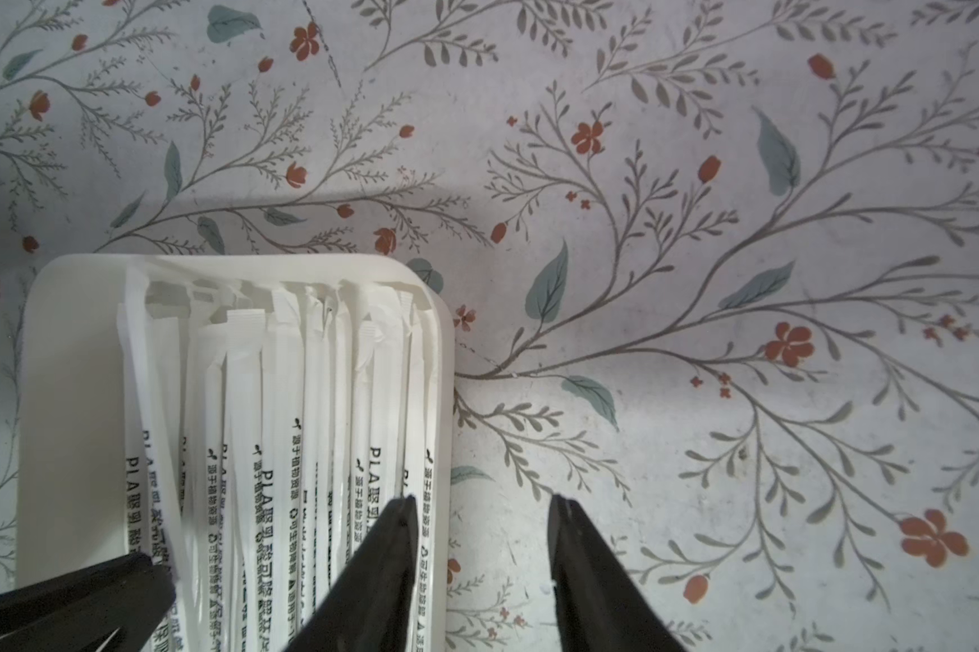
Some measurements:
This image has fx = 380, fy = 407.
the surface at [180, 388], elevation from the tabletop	31 mm.
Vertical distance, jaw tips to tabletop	68 mm.
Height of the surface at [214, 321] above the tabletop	24 mm.
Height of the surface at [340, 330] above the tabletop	18 mm.
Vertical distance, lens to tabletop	162 mm.
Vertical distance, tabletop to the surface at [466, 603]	0 mm.
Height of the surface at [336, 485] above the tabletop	16 mm.
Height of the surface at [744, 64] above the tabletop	0 mm.
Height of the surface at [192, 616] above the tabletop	33 mm.
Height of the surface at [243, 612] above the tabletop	23 mm.
